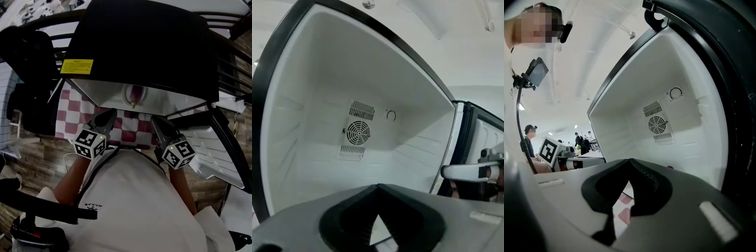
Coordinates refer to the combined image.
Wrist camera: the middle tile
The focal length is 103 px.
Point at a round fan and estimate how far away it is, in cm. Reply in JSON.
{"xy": [357, 133], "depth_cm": 35.6}
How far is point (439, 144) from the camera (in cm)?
29.5
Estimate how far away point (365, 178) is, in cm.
41.7
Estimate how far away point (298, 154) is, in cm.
26.7
